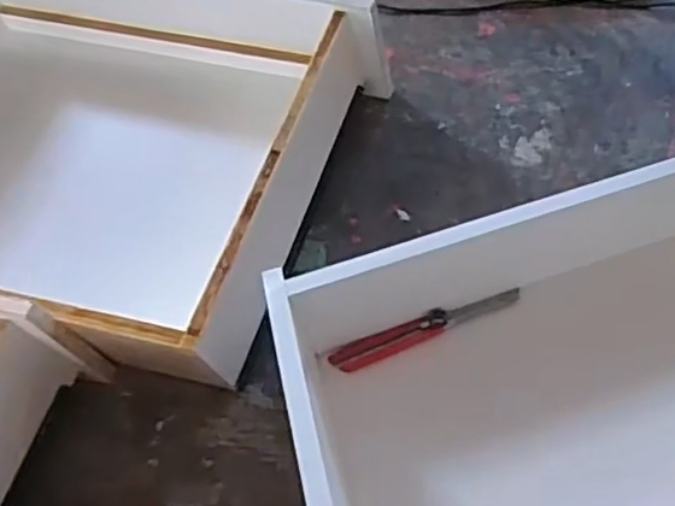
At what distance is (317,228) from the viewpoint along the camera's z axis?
96.9 cm

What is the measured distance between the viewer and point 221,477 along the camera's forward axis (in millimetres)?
848

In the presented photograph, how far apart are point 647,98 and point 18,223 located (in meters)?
0.98

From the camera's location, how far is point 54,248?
1.24m

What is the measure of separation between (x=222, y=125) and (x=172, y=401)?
19.38 inches

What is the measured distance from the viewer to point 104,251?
4.121 ft

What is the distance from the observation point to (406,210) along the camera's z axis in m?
0.99

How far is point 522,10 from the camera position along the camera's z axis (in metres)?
1.15

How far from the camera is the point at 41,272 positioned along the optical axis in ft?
4.07

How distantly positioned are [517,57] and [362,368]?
0.54 metres

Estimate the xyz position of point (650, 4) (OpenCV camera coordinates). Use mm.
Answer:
(507, -405, 1092)

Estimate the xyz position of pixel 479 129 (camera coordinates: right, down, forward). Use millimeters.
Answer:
(208, -180, 1037)

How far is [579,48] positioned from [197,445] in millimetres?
762

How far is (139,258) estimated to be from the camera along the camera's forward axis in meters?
1.26

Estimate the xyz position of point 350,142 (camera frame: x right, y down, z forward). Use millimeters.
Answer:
(22, -155, 1025)

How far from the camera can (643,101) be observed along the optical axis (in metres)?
1.00

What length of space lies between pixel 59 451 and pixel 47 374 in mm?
84

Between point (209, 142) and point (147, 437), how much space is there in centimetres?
51.6

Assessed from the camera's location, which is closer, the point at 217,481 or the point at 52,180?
the point at 217,481
